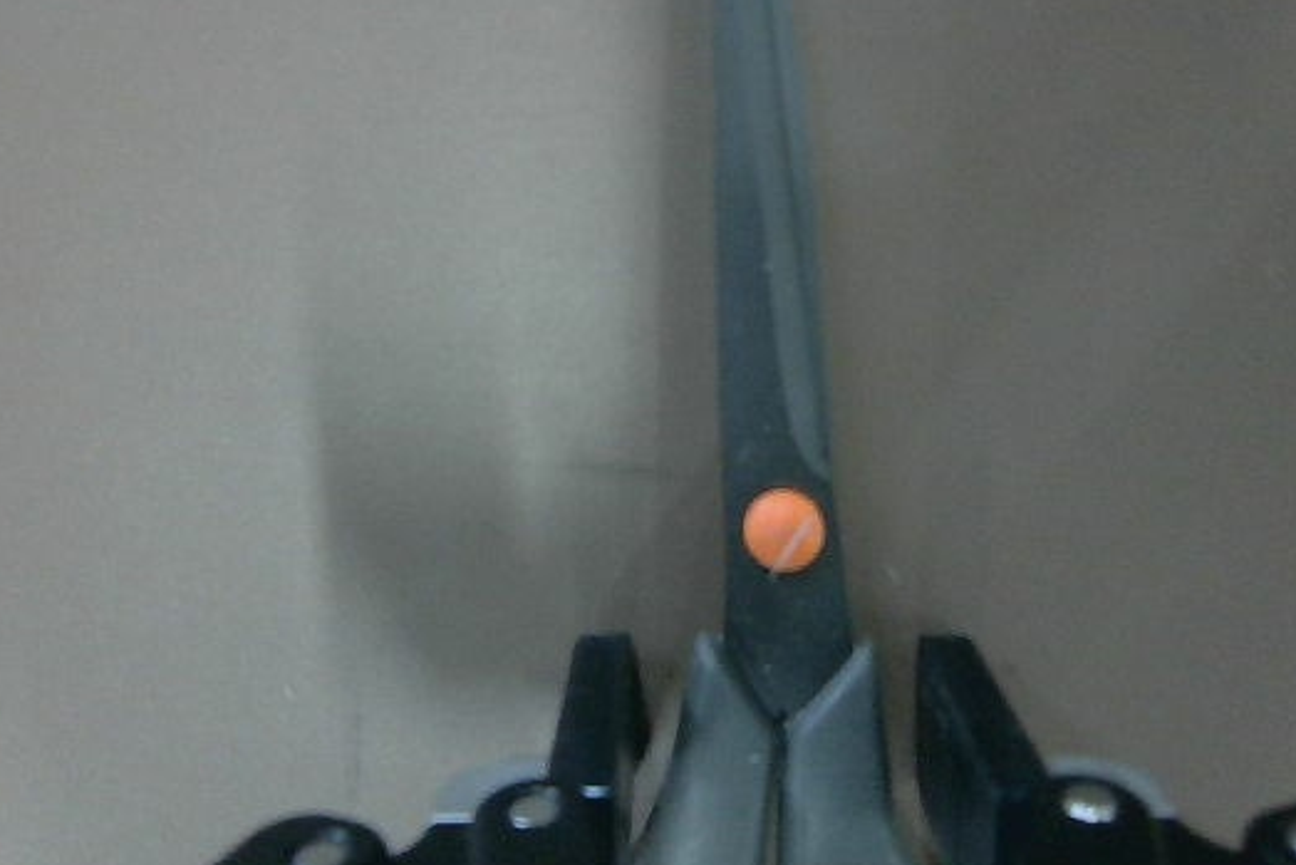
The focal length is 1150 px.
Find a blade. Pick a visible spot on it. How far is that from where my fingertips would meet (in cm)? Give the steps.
Where the fingertips would meet: pixel (769, 703), depth ≈ 16.0 cm
Blade: pixel (786, 623), depth ≈ 14.3 cm
Ahead = object depth − fingertip depth = 14.3 − 16.0 = -1.7 cm
Right of the fingertips ≈ 0.1 cm
Down from the fingertips ≈ -1.6 cm
Total distance = √(ahead² + right² + down²) = √((-1.7)² + 0.1² + (-1.6)²) = 2.3 cm
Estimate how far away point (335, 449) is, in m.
0.153
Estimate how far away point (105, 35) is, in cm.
15.0
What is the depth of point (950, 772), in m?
0.135
